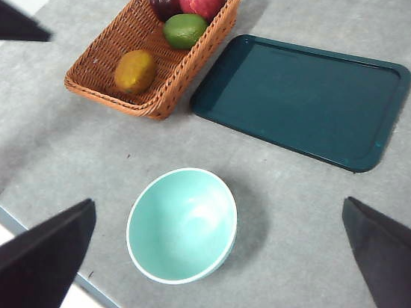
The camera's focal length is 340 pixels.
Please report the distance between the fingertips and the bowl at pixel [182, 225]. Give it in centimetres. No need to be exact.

29

